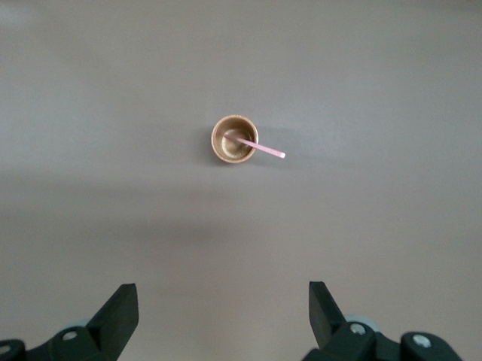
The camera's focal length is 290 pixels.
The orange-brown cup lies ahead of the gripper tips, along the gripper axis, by 426 millimetres.
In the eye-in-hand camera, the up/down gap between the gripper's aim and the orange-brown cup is 72 millimetres up.
